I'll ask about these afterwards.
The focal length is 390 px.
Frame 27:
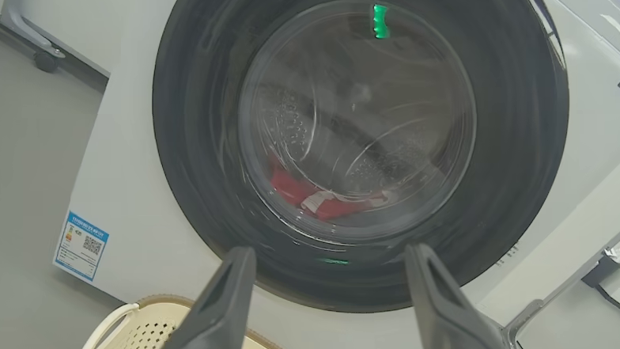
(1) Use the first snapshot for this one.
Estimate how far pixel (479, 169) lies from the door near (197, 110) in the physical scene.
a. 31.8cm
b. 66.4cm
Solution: a
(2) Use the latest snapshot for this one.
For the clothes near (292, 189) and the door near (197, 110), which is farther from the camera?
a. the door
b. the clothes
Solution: b
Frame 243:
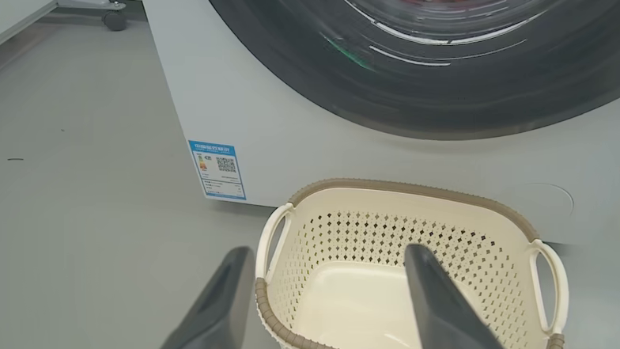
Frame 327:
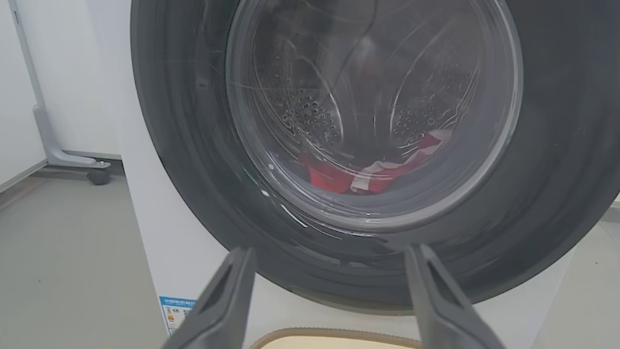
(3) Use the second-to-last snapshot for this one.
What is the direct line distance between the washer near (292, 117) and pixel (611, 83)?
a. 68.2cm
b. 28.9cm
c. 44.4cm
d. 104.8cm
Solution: b
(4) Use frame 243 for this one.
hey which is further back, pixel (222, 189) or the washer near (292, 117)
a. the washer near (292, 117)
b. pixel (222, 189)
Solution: b
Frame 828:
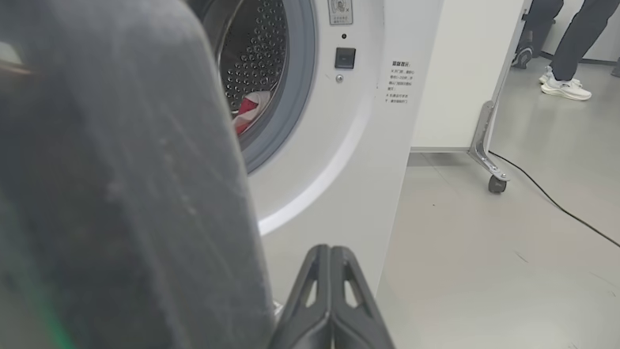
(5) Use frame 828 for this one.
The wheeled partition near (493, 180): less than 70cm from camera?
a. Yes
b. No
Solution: b
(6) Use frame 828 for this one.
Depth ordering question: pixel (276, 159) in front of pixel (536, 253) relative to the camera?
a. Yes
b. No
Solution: a
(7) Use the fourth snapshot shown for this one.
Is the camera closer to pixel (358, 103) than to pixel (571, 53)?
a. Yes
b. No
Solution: a
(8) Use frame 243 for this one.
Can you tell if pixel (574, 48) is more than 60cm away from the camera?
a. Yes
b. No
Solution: b
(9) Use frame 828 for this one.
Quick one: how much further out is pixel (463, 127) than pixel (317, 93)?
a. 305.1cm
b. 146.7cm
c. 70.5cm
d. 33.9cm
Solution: c
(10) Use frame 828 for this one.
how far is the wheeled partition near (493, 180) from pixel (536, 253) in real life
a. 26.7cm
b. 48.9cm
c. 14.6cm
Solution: a
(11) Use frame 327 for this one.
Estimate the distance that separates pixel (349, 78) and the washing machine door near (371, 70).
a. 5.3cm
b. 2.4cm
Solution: b
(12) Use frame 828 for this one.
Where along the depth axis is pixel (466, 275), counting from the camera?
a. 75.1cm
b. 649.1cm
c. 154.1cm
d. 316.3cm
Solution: a
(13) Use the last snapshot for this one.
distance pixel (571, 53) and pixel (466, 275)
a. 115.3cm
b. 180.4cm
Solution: b
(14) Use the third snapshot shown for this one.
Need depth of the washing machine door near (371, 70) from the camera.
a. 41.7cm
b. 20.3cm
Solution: a
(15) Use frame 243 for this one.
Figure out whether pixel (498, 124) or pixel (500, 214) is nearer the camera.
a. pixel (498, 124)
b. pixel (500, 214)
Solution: a
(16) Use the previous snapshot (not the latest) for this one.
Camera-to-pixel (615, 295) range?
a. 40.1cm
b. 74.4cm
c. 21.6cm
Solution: b
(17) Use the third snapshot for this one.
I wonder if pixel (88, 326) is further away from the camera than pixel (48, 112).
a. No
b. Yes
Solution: a
